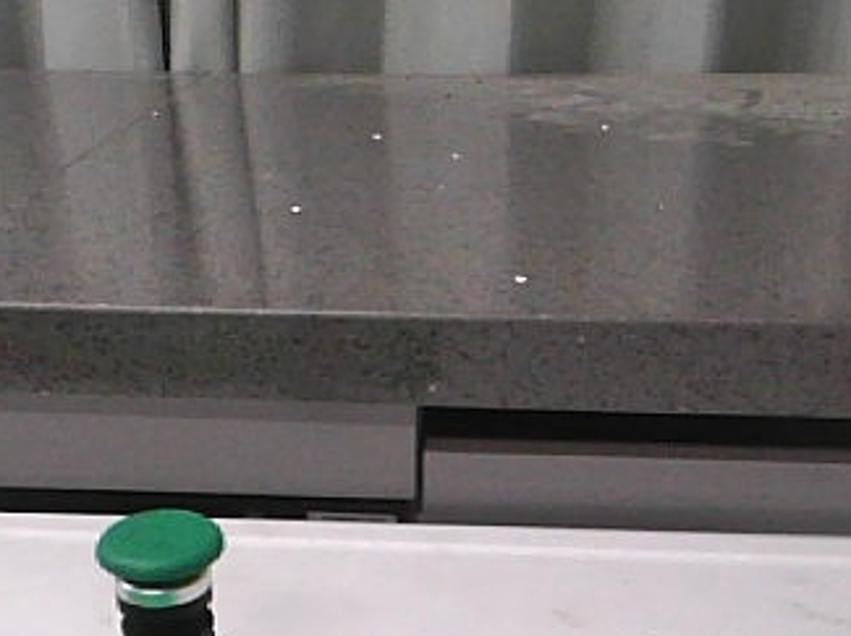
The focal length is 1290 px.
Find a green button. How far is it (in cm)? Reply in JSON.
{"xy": [155, 548], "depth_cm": 38.5}
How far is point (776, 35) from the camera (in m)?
1.011
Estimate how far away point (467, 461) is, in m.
0.552
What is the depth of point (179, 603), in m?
0.385
